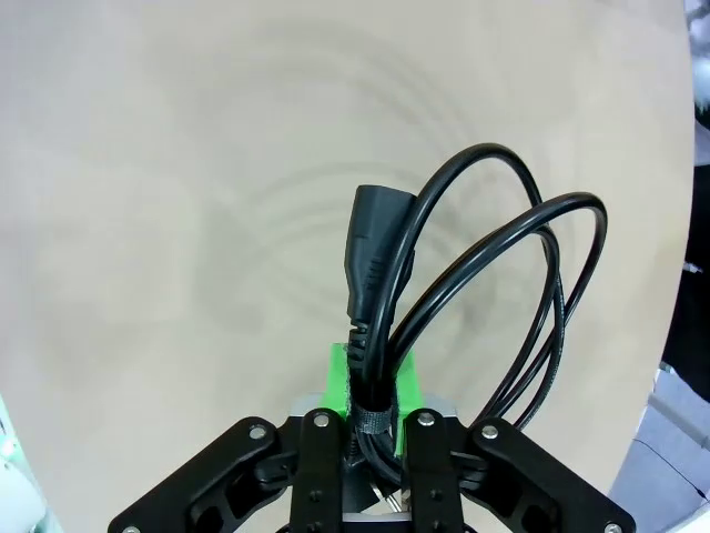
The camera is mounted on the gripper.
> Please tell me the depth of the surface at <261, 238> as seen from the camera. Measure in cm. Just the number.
22.9
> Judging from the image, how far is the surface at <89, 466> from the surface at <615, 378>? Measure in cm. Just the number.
45.7
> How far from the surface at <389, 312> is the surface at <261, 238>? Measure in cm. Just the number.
12.7
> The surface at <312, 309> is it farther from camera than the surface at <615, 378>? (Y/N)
N
